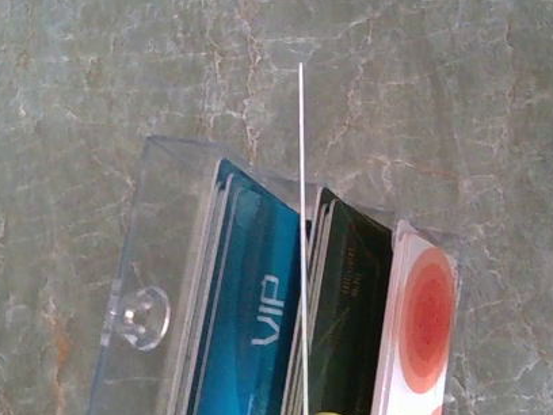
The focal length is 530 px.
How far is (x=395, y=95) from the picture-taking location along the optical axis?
246 millimetres

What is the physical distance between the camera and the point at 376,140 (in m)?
0.242

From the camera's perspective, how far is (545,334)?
20.7 centimetres

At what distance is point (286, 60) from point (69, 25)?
11.9cm

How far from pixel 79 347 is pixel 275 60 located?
163 mm

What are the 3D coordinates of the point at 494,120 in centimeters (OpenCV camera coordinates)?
(9.7, -3.9, 23.4)

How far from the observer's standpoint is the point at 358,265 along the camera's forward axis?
174 millimetres

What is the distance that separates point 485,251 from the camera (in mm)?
220

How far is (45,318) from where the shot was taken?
25.3 centimetres

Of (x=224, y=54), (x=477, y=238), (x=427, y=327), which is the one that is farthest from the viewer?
(x=224, y=54)

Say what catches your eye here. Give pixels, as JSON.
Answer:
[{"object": "clear plastic tray", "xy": [157, 274]}]

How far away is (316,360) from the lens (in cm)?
15.5

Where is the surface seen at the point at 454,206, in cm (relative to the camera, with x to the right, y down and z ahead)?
(7.8, 0.0, 22.8)

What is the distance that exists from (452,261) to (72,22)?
227 mm

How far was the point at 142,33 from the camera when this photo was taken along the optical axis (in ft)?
0.924

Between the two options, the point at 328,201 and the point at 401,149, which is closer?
the point at 328,201

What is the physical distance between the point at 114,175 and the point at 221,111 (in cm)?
6.0

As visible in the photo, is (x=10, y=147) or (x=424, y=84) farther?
(x=10, y=147)
